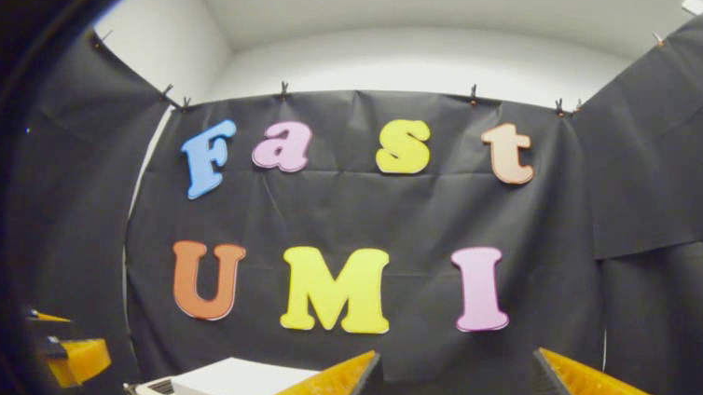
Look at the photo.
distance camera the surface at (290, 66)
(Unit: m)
1.8
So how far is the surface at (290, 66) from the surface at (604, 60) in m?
2.4
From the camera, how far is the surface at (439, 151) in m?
1.0
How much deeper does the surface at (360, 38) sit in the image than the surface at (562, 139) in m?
0.9
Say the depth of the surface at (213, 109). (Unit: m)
1.2
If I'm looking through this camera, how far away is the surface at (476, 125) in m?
1.1
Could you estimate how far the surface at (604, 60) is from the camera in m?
1.6
